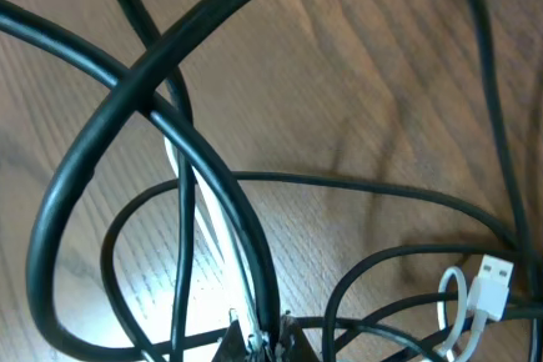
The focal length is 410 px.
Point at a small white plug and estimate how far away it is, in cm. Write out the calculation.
Position in the image: (488, 297)
Endpoints: (474, 282), (508, 293)
Size in the image = √((508 - 474)² + (293 - 282)²) = 36 px
Real size ≈ 1.5 cm
Depth = focal length · real size / size in the image = 410 · 1.5 / 36 = 17.1 cm
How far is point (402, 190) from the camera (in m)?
0.208
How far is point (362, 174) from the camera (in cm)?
21.5
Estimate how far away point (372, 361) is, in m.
0.210
